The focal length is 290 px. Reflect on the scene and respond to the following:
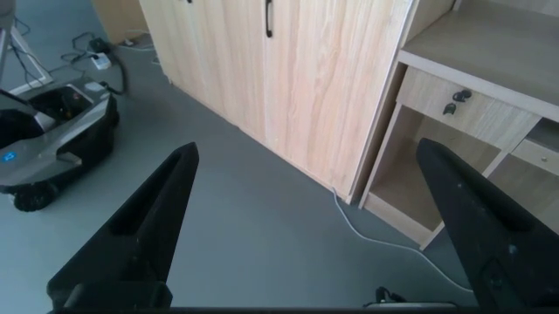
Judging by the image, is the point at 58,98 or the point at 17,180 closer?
the point at 17,180

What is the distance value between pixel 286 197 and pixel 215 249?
1.115 ft

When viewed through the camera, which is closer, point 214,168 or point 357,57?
point 357,57

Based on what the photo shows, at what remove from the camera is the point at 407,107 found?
836mm

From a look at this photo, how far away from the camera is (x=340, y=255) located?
1.041 meters

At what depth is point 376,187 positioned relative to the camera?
1088mm

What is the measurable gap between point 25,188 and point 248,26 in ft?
3.305

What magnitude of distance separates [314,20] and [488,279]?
80.8 centimetres

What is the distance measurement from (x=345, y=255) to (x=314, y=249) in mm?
111

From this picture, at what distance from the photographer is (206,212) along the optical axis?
114.7 centimetres

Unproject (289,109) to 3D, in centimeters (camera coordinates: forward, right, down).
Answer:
(104.2, 4.4, -18.9)

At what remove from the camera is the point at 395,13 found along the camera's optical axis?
0.639m

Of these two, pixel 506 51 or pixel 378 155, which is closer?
pixel 506 51

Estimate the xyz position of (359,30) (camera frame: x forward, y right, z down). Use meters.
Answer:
(0.713, 0.204, -0.327)

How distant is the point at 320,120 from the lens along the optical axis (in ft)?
3.194

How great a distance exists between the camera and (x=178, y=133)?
55.13 inches

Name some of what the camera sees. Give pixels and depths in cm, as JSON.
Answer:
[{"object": "grey floor", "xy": [261, 228], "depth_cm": 110.4}, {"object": "wooden cabinet", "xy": [315, 78], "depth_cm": 88.5}]

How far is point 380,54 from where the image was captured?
71.3cm
